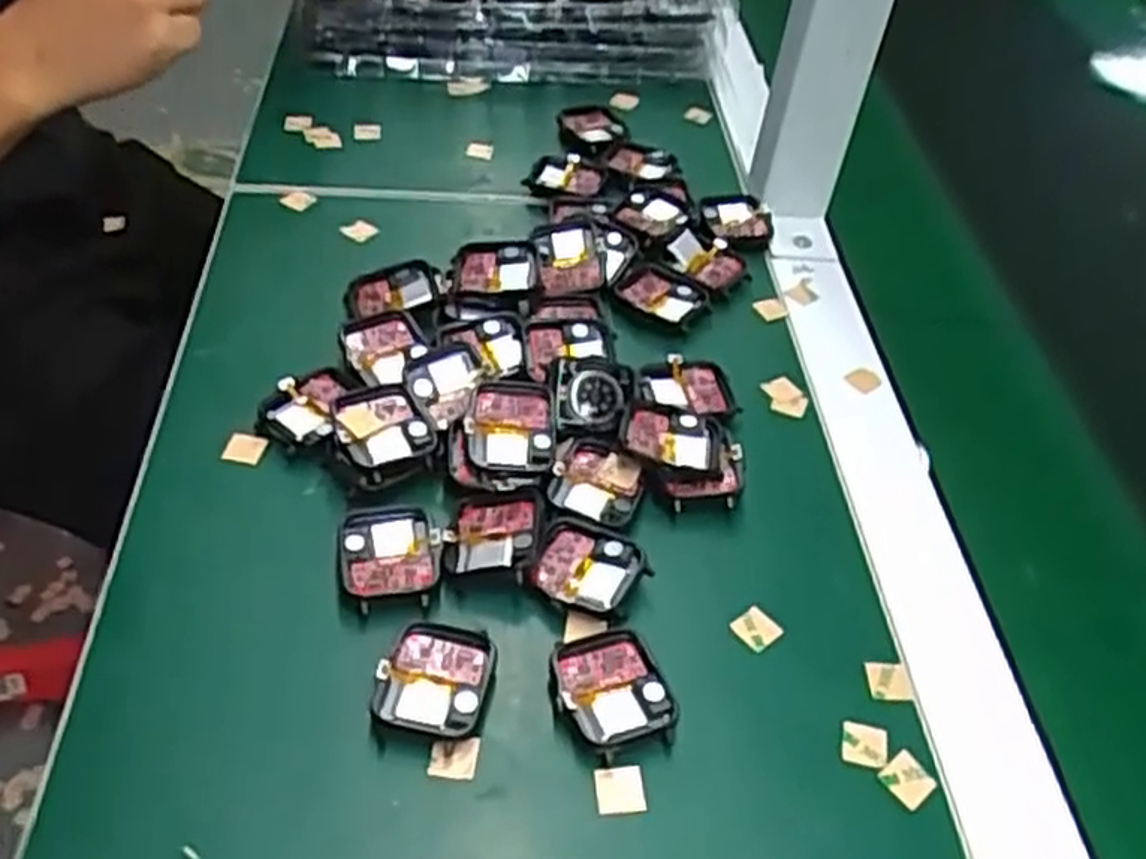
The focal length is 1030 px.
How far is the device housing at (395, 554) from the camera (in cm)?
39.9
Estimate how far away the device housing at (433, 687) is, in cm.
36.1
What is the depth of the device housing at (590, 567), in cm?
39.9
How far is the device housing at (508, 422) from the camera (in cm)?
44.3
